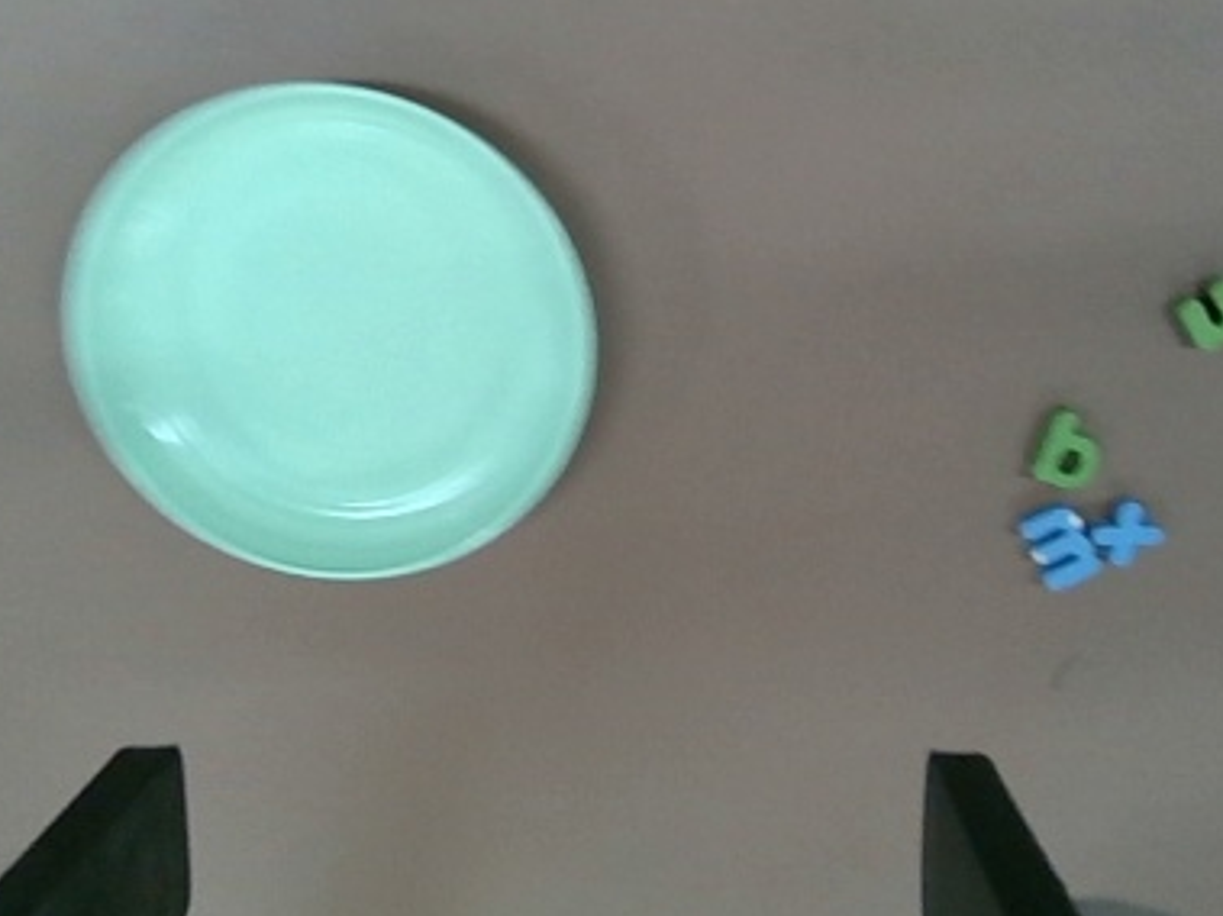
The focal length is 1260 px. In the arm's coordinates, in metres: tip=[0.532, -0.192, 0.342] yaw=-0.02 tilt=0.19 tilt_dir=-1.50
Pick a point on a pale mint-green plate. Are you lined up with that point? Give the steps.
Pale mint-green plate: pixel (333, 311)
Going straight down, the gripper lands at: (589, 281)
Offset right in the picture ≈ -0.103 m
Offset up in the picture ≈ -0.016 m
Picture right, in the arm's axes = (cos(yaw), sin(yaw)) = (cos(-0.02), sin(-0.02)) = (1.000, -0.020)
Picture up, in the arm's axes = (-sin(yaw), cos(yaw)) = (0.020, 1.000)
Move = offset right × picture right + offset up × picture up = -0.103 × (1.000, -0.020) + (-0.016) × (0.020, 1.000) = (-0.103, -0.014) m
Goal = tip + move = (0.532, -0.192) + (-0.103, -0.014) = (0.429, -0.206) m
Distance to move = √((-0.103)² + (-0.014)²) = 0.104 m
Lined up (within 0.02 m)? 0.104 ≥ 0.02, so no
